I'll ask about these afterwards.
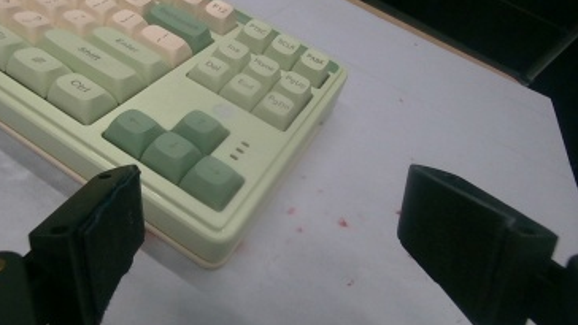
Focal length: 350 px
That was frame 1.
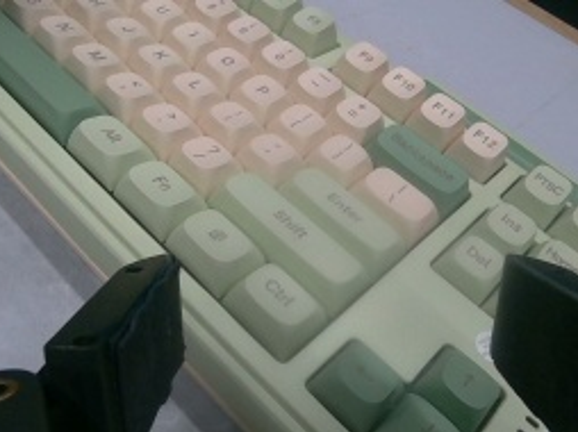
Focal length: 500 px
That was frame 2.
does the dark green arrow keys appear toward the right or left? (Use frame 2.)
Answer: right
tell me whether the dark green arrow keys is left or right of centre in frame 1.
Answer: left
